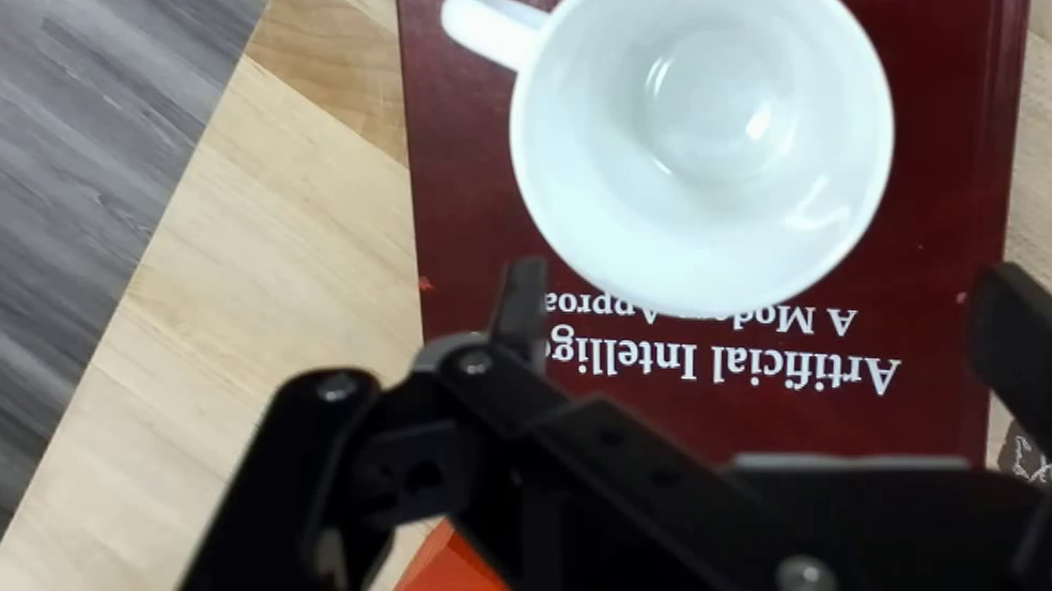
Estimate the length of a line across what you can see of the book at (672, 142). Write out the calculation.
Actual span ≈ 19.4 cm
Edges: (408, 142), (1012, 142)
Apparent span = 1012 - 408 = 604 px
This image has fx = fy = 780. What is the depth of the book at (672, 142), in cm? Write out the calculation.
Depth = focal length * actual span / apparent span = 780 * 19.4 / 604 = 25.1 cm
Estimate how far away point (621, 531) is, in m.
0.081
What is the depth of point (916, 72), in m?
0.237
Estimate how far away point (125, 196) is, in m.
1.359
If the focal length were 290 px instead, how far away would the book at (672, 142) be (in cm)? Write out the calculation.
Depth = focal length * actual span / apparent span = 290 * 19.4 / 604 = 9.3 cm
